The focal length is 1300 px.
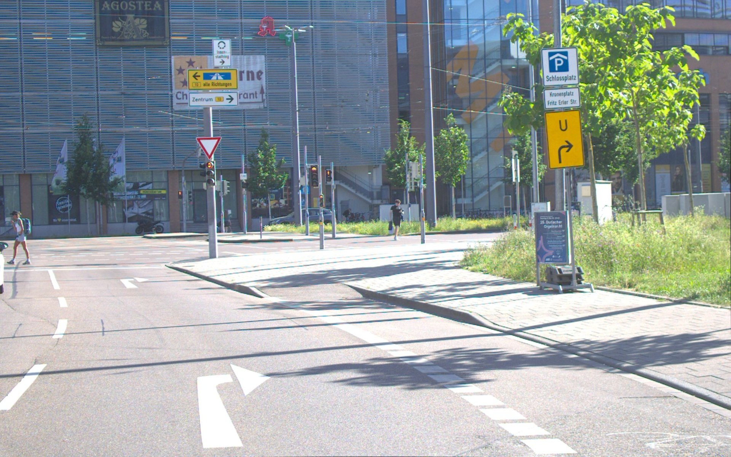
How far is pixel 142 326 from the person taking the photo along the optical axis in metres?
17.8

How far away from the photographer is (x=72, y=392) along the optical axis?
36.5 ft

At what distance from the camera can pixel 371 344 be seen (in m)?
15.0

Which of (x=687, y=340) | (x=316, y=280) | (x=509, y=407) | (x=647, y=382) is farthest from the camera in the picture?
(x=316, y=280)

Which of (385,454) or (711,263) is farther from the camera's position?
(711,263)

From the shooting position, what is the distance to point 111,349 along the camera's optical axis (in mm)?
14718

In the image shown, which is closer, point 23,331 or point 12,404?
point 12,404

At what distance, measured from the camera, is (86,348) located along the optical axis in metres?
14.9

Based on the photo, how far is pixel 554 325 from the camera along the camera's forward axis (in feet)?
54.2

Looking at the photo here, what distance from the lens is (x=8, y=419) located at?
31.6 feet

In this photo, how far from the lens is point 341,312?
20.0 metres

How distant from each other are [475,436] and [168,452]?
6.65ft

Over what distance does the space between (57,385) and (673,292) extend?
10438 millimetres

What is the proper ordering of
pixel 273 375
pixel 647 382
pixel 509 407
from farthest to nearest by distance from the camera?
pixel 273 375
pixel 647 382
pixel 509 407

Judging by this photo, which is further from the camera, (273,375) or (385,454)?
(273,375)

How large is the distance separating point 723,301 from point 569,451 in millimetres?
10110

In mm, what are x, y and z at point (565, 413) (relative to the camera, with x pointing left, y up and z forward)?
(-1503, -1399, 9682)

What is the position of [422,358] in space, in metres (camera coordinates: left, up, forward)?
(-0.61, -1.38, 13.40)

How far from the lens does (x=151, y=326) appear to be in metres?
17.7

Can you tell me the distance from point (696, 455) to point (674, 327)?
24.9 ft

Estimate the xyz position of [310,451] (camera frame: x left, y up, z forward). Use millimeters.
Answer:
(328, -1426, 8229)

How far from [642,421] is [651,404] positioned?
822 mm

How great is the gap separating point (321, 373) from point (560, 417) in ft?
10.6
